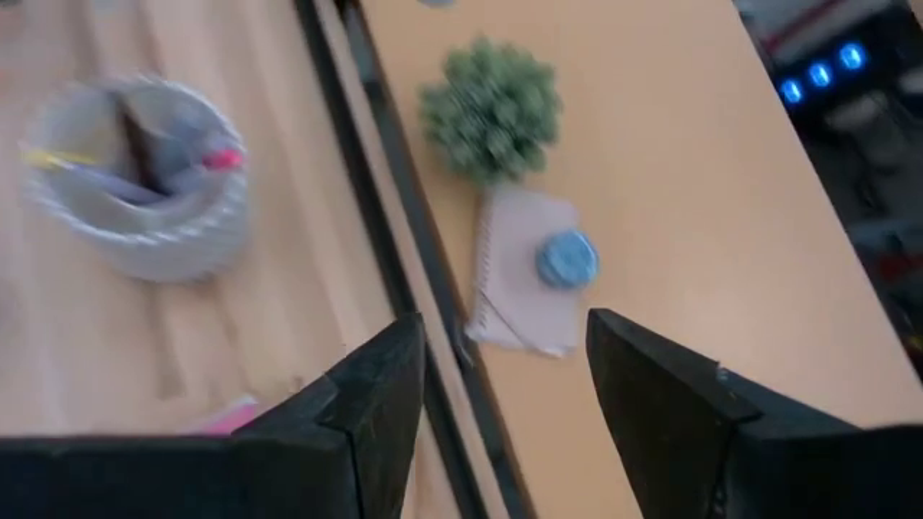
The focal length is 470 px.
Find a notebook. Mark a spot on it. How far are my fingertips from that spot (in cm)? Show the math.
Where the fingertips would meet: at (507, 338), depth ~ 10.9 cm
Notebook: at (527, 315), depth ~ 50.5 cm
Ahead = object depth - fingertip depth = 50.5 - 10.9 = 39.6 cm
Right of the fingertips ~ 6.0 cm
Down from the fingertips ~ 4.2 cm
Distance = sqrt(ahead**2 + right**2 + down**2) = sqrt(39.6**2 + 6.0**2 + 4.2**2) = 40.3 cm
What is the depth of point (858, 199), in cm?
210.1
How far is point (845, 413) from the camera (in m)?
0.664
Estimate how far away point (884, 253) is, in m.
1.940
